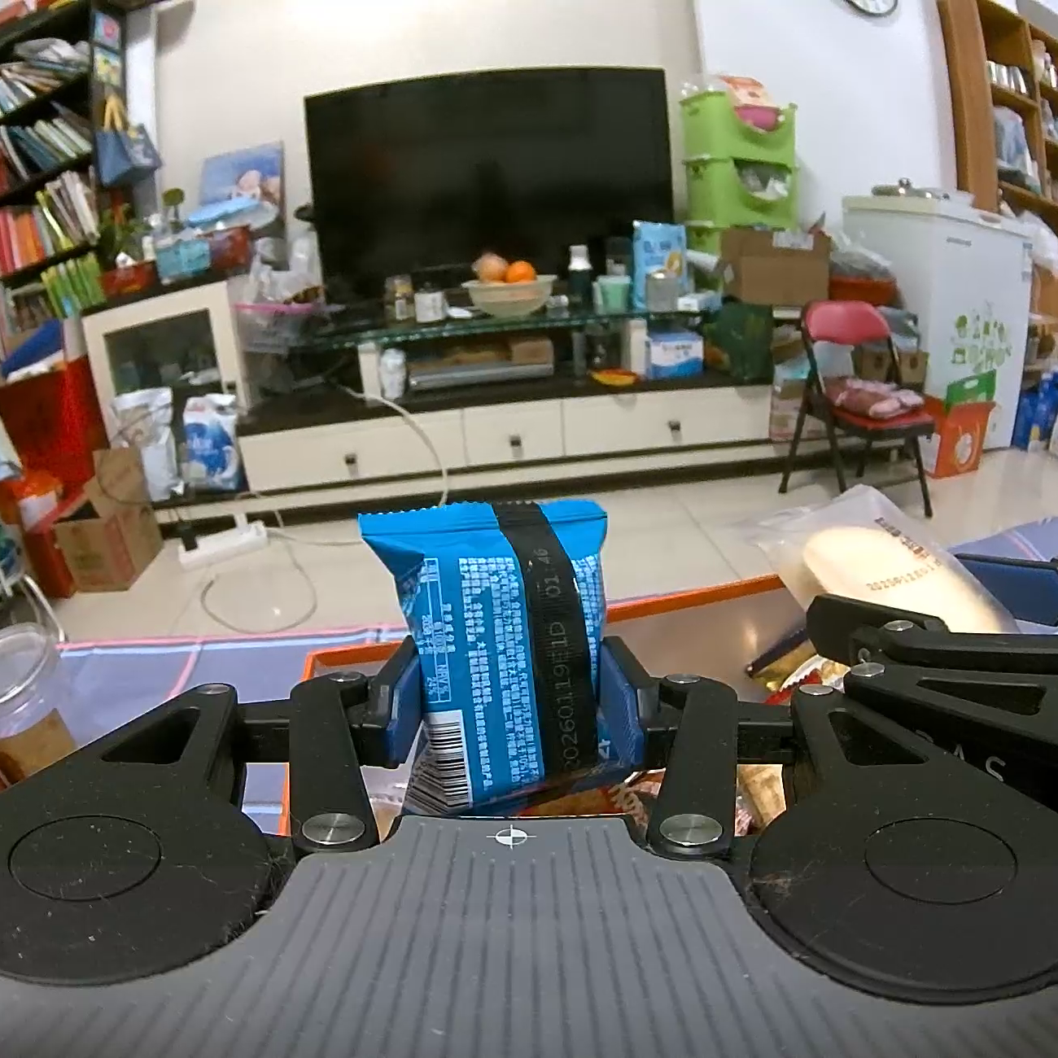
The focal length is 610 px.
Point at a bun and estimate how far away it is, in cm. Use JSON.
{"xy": [881, 570], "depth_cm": 16.9}
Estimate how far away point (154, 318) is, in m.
1.345
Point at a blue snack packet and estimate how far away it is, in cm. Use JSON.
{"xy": [499, 644], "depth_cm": 13.5}
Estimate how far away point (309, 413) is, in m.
1.471
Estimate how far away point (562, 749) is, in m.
0.135
